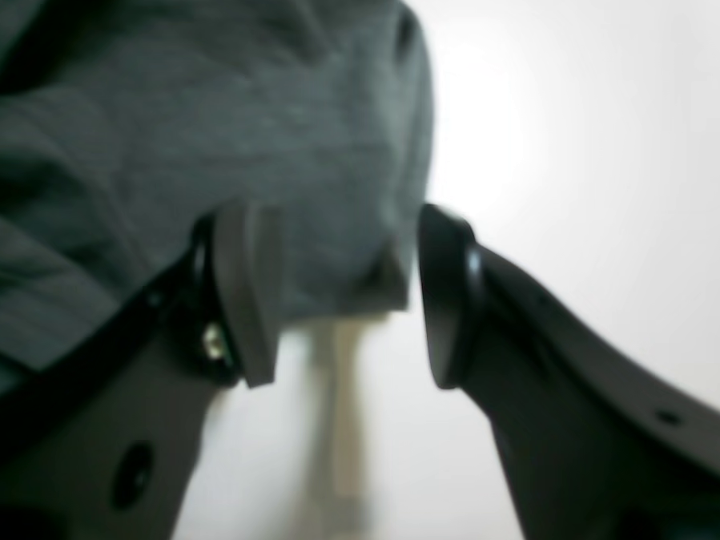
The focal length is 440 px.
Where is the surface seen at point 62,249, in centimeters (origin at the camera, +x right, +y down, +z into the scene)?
(-8.3, -0.6, 12.0)

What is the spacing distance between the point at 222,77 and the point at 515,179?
103 mm

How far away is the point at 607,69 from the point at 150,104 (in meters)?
0.158

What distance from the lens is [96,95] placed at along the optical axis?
12.5 cm

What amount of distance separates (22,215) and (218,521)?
0.361ft

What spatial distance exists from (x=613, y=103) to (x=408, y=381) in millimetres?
125

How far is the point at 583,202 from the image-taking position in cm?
16.0

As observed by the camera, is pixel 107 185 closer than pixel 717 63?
Yes

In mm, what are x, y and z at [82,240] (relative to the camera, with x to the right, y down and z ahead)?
(-78, -8, 121)

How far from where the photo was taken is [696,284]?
0.166 metres

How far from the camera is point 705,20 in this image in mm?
168

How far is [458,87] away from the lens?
154mm

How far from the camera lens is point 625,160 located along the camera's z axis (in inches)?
6.39

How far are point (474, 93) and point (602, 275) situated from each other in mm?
80

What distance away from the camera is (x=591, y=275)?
0.160 m

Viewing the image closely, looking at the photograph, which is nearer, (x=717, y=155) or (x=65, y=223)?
(x=65, y=223)

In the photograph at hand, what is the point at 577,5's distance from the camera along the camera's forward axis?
161mm

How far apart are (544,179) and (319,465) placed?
125 millimetres

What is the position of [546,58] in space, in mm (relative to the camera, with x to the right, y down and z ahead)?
(67, -76, 159)

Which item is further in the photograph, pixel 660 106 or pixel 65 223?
pixel 660 106

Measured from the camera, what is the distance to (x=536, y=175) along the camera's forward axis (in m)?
0.157
